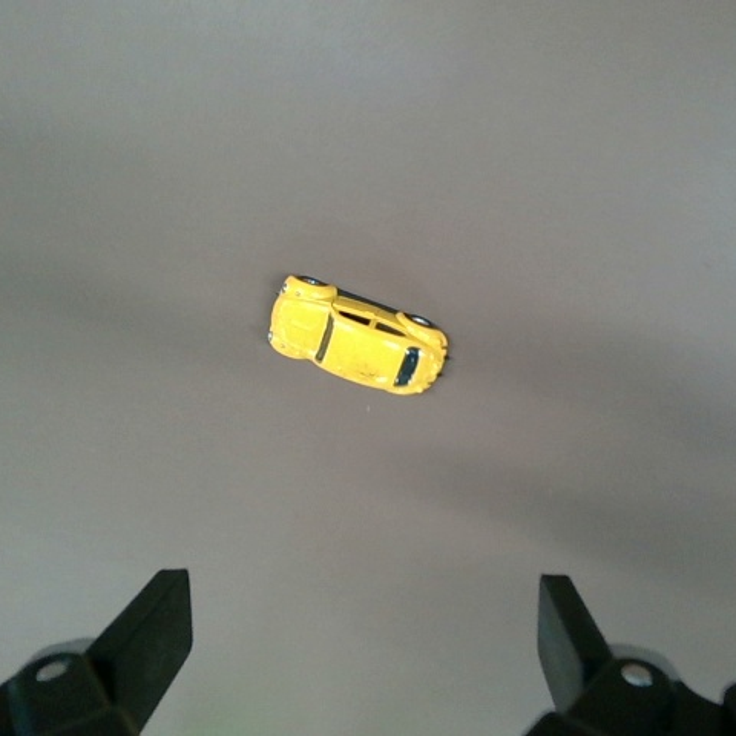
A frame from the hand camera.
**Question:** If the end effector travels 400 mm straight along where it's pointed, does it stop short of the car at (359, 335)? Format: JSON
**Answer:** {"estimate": false}

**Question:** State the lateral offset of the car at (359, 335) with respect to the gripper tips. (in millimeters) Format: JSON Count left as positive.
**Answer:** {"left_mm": 15}

